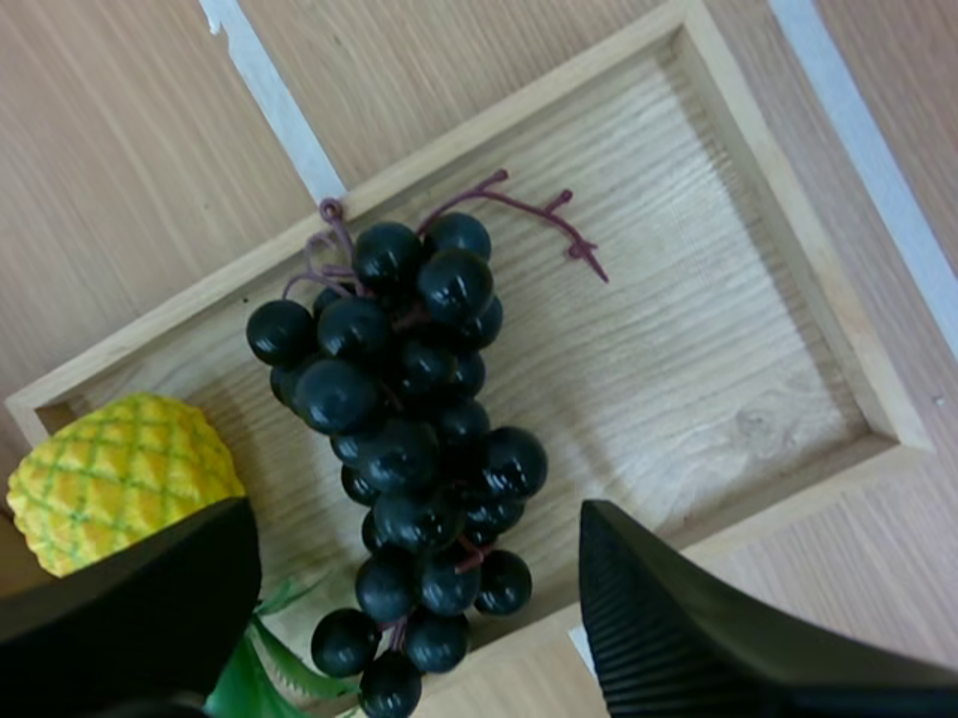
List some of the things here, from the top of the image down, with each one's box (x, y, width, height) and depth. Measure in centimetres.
- wooden tray: [7, 0, 924, 648], 19.5 cm
- black grape bunch: [247, 171, 361, 547], 15.7 cm
- yellow toy pineapple: [7, 393, 237, 183], 16.2 cm

